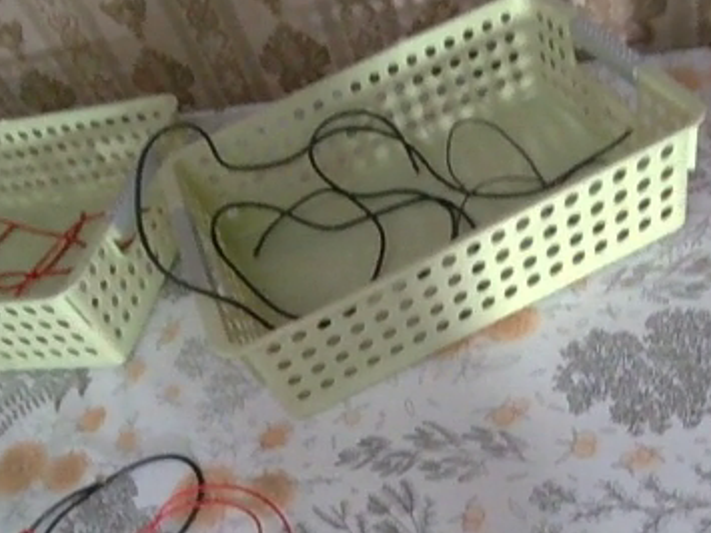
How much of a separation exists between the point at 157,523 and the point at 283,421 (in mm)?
93

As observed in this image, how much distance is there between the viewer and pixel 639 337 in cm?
43.0

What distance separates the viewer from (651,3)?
61.0 cm

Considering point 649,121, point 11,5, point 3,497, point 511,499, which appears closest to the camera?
point 511,499

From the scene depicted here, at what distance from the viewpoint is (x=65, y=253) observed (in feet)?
2.149

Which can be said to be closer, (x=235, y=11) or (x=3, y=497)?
(x=3, y=497)

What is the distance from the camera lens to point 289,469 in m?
0.442

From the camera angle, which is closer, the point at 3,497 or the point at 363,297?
the point at 363,297

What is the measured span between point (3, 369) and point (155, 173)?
0.183 m

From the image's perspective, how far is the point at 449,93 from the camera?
1.947 feet

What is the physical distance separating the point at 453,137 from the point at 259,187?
15.2cm

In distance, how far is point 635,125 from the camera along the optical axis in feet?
1.595

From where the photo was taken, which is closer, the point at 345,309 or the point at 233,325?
the point at 345,309

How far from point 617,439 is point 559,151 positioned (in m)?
0.237

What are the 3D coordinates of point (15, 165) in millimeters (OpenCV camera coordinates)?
(-296, -87, 703)

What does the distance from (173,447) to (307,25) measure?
1.290 feet

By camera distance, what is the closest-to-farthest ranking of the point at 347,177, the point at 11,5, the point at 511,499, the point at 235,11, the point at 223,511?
the point at 511,499, the point at 223,511, the point at 347,177, the point at 235,11, the point at 11,5

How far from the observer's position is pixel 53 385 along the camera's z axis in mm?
556

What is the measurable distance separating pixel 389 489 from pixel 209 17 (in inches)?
18.81

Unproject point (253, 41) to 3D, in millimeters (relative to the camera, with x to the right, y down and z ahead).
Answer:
(-91, -200, 724)

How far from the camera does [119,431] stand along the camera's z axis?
0.505 m

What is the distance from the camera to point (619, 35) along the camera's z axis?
0.635 m

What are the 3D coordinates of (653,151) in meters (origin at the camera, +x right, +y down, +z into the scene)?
(0.159, -0.061, 0.416)
